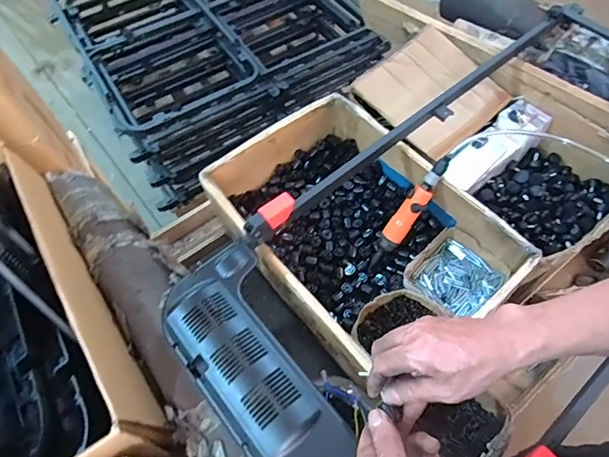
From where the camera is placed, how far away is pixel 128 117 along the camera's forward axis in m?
1.482

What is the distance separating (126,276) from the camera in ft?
2.275

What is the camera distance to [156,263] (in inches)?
28.20

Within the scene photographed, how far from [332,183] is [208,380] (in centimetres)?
46.3

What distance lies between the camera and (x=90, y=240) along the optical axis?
732mm

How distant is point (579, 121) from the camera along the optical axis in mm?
844

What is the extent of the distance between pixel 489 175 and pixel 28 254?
0.831 metres

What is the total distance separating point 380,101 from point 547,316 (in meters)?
0.641

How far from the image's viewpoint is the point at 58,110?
204.6cm

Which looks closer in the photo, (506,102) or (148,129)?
(506,102)

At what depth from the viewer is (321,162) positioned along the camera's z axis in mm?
959

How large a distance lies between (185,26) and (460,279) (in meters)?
1.623

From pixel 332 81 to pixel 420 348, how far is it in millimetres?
1589

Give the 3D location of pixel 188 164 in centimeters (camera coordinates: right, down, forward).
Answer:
(-40.8, -22.9, 155.5)

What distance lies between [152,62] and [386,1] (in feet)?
3.733

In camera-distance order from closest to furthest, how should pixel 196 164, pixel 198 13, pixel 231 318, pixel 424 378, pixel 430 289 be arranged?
pixel 424 378, pixel 231 318, pixel 430 289, pixel 196 164, pixel 198 13

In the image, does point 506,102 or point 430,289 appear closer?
point 430,289

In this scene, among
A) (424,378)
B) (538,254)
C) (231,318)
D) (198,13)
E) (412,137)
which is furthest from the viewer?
(198,13)

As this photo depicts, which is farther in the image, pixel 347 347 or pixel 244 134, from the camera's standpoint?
pixel 244 134

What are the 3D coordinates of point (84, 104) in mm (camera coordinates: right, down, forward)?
(-1125, -637, 2280)

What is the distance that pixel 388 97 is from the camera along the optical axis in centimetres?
94.1

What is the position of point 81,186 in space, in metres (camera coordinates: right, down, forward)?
(-0.402, -0.076, 0.803)

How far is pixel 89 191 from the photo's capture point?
803 millimetres
